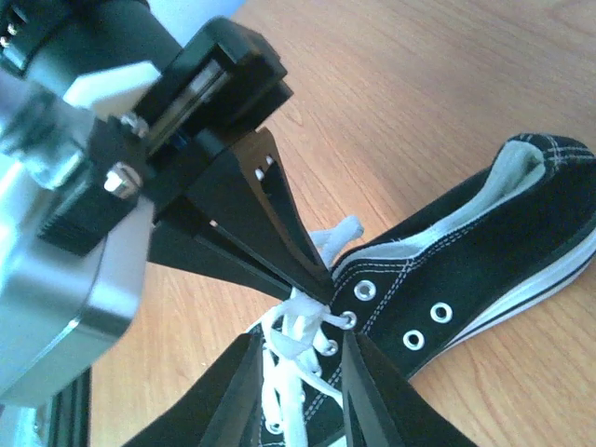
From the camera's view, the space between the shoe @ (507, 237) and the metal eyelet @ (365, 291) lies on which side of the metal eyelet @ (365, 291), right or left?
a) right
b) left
a
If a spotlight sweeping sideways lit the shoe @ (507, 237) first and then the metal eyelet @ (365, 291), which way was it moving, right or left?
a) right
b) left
b
